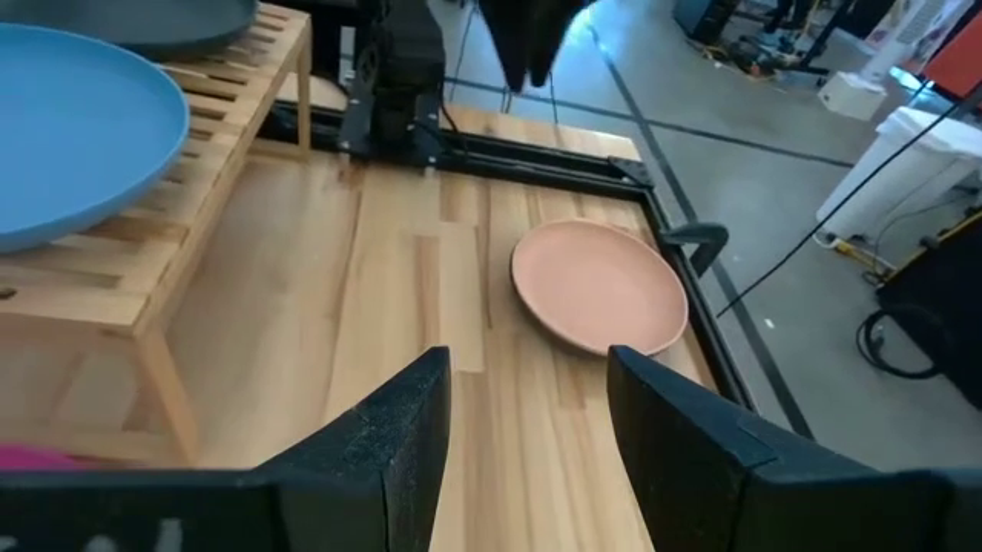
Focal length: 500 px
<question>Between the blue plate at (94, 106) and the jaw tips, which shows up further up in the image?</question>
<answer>the blue plate at (94, 106)</answer>
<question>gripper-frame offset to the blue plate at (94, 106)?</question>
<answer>24.9 cm to the left, 4.9 cm up, 22.0 cm forward</answer>
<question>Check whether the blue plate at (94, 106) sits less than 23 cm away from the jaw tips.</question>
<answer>no</answer>
